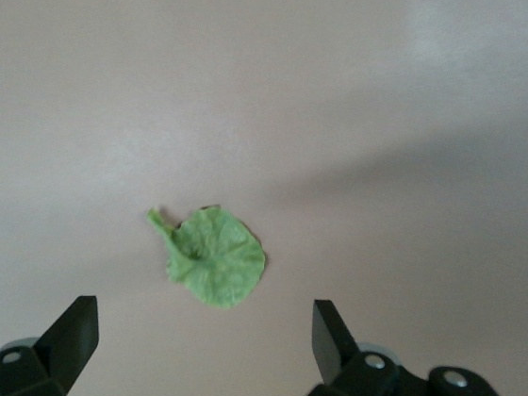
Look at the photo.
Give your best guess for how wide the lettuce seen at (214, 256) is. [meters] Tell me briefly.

The width of the lettuce seen at (214, 256) is 0.103 m.

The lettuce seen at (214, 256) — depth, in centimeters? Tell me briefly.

The camera is separated from the lettuce seen at (214, 256) by 41.0 cm.

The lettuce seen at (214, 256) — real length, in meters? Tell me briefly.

Along its longest axis, the lettuce seen at (214, 256) measures 0.146 m.

